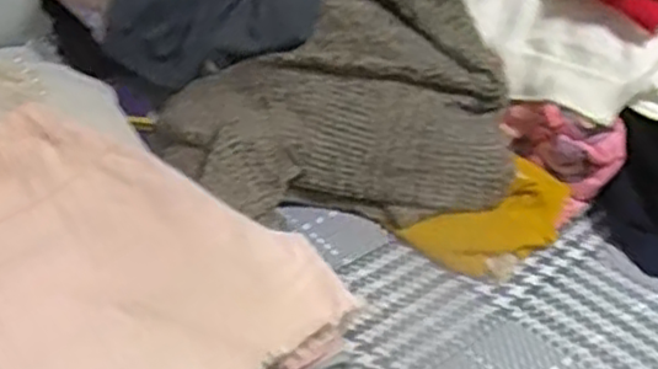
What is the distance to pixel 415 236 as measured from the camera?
2.899 feet

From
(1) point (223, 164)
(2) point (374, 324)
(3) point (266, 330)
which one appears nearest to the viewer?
(3) point (266, 330)

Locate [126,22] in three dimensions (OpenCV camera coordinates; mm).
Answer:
(-279, -221, 1084)

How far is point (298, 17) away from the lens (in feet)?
3.179

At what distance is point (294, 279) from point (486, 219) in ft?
1.043

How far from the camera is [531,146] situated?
0.951m

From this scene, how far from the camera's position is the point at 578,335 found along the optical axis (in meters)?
0.780

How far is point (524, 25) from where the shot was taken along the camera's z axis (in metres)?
0.951

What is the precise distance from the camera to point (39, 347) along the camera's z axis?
57.2cm

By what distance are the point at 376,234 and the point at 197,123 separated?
25.8 cm

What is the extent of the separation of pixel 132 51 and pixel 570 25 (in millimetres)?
564

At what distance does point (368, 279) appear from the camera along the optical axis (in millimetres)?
826

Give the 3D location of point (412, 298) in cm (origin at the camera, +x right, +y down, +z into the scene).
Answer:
(8.6, 11.8, 81.6)

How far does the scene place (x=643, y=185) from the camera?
0.897m

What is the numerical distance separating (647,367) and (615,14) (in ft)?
1.291

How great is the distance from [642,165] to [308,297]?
1.492 feet

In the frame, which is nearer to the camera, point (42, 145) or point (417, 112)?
point (42, 145)

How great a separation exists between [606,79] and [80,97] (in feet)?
2.002

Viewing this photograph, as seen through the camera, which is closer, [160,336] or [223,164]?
[160,336]

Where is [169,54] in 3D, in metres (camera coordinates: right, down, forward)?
(-0.218, -0.176, 1.074)

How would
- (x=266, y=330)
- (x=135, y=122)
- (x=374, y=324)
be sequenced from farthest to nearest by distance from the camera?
1. (x=135, y=122)
2. (x=374, y=324)
3. (x=266, y=330)

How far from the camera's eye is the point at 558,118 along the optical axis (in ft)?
2.952

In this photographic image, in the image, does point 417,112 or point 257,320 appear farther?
point 417,112
